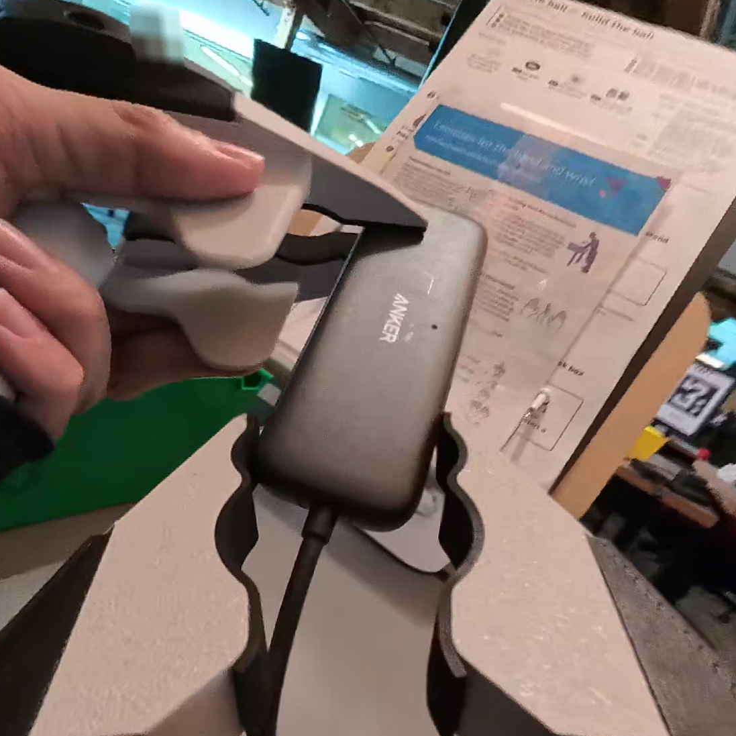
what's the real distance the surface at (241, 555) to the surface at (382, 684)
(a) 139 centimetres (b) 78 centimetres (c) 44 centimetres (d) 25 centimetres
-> d
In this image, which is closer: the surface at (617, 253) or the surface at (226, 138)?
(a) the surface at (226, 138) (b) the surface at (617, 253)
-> a
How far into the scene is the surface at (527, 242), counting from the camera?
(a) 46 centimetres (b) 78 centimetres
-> a
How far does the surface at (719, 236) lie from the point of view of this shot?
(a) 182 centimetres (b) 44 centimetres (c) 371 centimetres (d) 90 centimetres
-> b
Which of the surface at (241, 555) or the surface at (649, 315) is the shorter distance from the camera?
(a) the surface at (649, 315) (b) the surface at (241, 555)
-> b
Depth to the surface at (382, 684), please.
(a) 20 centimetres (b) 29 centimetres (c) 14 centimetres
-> b
